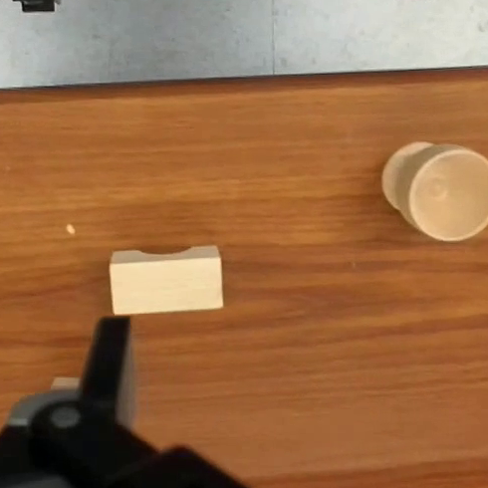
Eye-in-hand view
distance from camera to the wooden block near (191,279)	38.9 centimeters.
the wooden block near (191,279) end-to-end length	5.8 centimeters.
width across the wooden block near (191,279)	3.1 centimeters.
